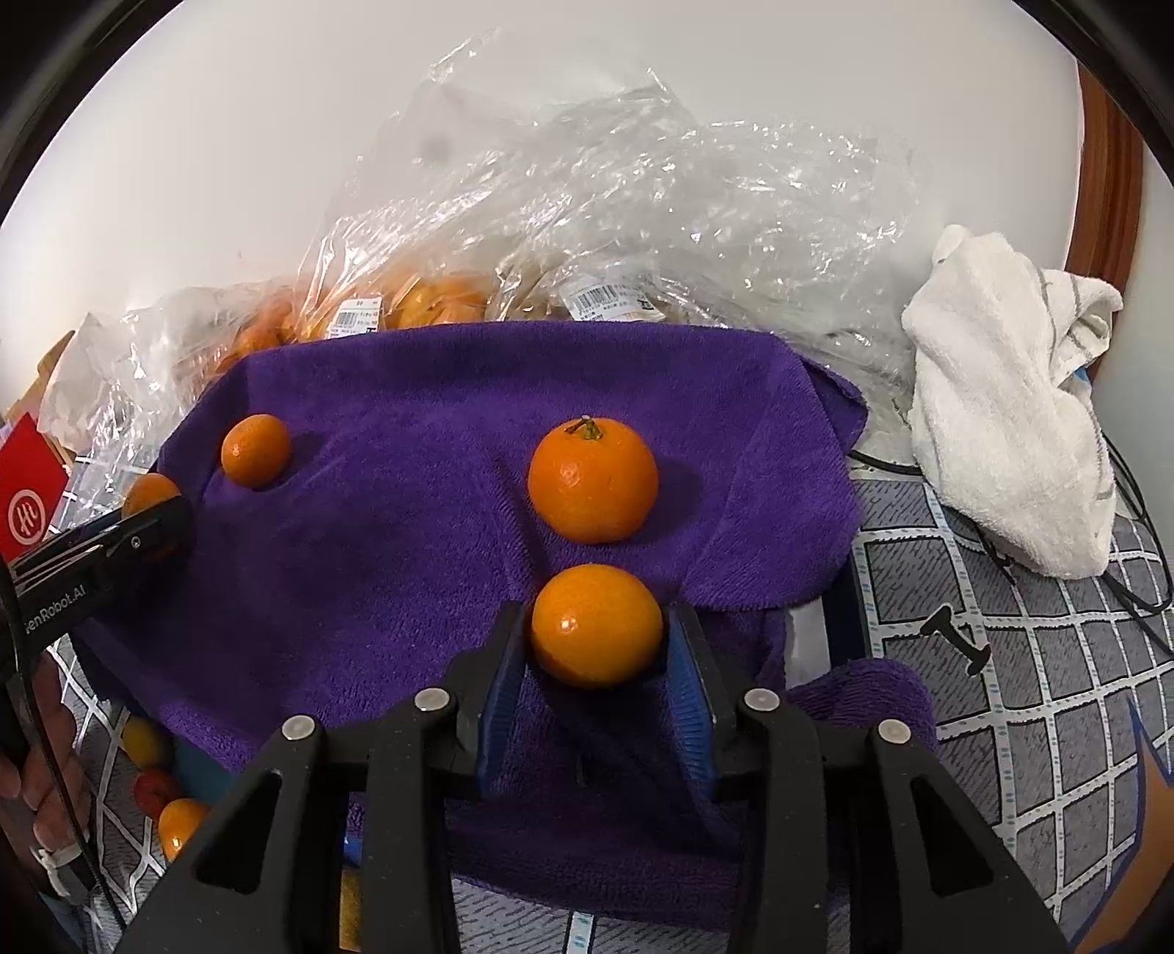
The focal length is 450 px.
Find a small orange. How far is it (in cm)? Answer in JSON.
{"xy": [596, 627], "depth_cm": 10.3}
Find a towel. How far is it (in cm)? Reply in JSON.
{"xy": [328, 594], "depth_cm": 14.3}
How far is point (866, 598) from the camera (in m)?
0.14
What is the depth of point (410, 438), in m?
0.20
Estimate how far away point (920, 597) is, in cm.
12.9
